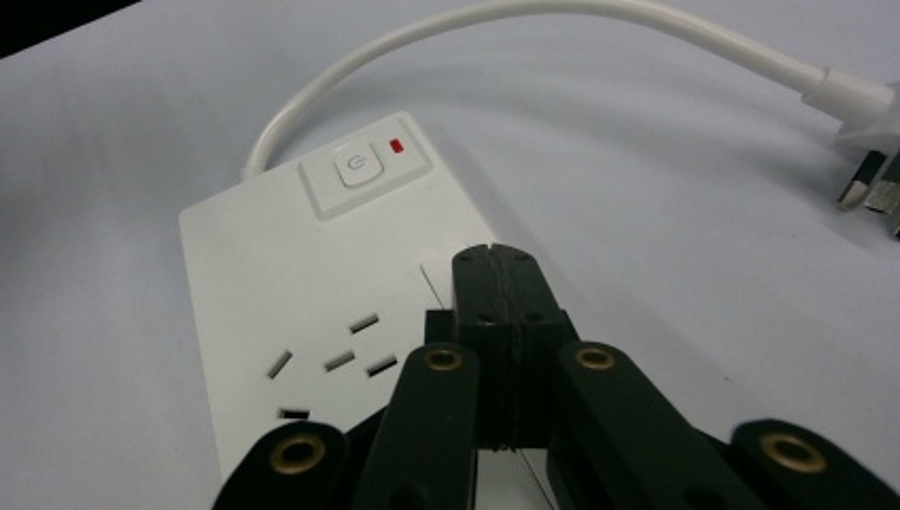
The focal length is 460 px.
Give the depth of the switch relative to the camera. Use centimeters. Tell me briefly. Roughly 14.3cm.
Looking at the picture, what's the actual width of the switch, in centimeters? Tell me briefly. 1.3cm or so.
